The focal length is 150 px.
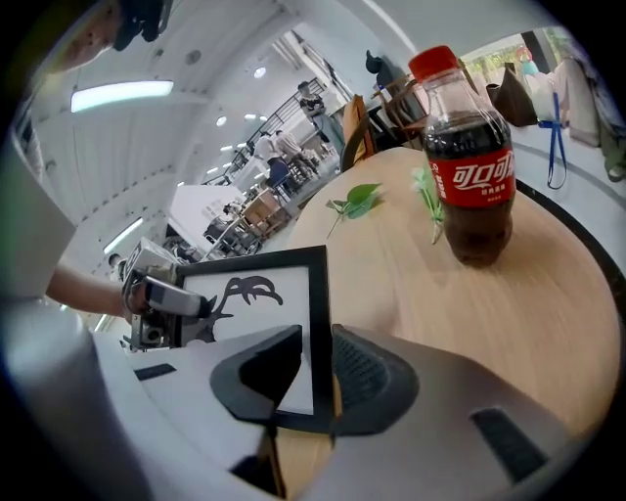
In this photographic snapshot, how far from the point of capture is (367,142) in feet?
2.495

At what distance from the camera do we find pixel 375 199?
300mm

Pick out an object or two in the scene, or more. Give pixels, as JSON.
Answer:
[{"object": "cola bottle", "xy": [470, 166]}]

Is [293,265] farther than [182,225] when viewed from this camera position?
No

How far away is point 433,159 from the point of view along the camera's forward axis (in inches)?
2.86

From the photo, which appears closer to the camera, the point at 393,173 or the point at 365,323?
the point at 365,323

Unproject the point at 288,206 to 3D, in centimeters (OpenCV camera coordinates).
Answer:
(-59.3, -97.6, 298.2)

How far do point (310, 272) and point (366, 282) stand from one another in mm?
92

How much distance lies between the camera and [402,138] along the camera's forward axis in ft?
3.307

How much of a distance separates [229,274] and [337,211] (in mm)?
315

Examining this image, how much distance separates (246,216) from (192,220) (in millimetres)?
2485

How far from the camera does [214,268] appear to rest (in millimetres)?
135

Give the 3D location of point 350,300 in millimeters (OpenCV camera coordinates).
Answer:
(41, 56, 171)

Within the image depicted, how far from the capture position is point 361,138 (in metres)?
0.707

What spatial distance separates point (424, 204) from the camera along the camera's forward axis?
0.652 ft

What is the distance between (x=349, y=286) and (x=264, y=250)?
273.5 centimetres

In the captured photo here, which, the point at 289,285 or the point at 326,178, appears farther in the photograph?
the point at 326,178

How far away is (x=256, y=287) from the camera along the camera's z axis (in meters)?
0.122
